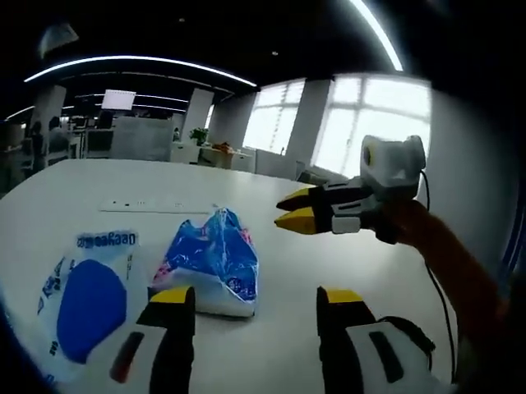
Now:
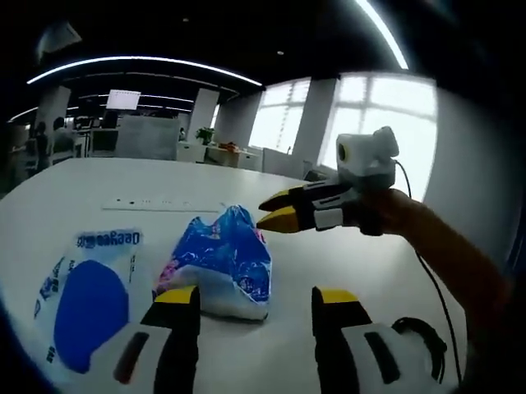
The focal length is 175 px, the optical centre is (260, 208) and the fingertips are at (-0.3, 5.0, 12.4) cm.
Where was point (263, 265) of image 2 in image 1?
[250, 266]
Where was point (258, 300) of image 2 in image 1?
[246, 299]
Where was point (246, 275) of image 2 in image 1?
[235, 276]
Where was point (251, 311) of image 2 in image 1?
[239, 309]
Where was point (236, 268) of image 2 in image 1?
[224, 269]
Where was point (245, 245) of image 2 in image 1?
[232, 246]
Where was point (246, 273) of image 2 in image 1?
[235, 274]
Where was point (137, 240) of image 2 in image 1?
[133, 241]
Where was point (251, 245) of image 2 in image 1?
[239, 246]
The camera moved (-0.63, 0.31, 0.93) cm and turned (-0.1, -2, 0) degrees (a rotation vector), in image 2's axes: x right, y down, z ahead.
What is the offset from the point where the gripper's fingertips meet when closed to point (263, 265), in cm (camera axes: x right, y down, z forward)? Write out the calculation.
In image 1: (250, 266)
Lens distortion: small
Corrected for the turn = (250, 266) rotated by (0.1, 2, 0) degrees = (256, 266)
Parallax in x = 256 − 263 = -7 px, too small to triangulate
Estimated depth ≈ 16.3 cm
Right of the camera ≈ 0.2 cm
Down from the camera ≈ 5.6 cm
Offset = (right, down, depth) − fingertips = (0.2, 5.6, 16.3) − (-0.3, 5.0, 12.4) = (0.5, 0.6, 3.9) cm
Would the fingertips close on that exact spot? no
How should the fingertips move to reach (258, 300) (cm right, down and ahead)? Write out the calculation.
In image 1: (246, 299)
Lens distortion: small
Corrected for the turn = (246, 299) rotated by (0.1, 2, 0) degrees = (252, 298)
Parallax in x = 252 − 258 = -6 px, too small to triangulate
Estimated depth ≈ 12.9 cm
Right of the camera ≈ -0.2 cm
Down from the camera ≈ 7.6 cm
Offset = (right, down, depth) − fingertips = (-0.2, 7.6, 12.9) − (-0.3, 5.0, 12.4) = (0.1, 2.6, 0.5) cm
Would the fingertips close on that exact spot? no
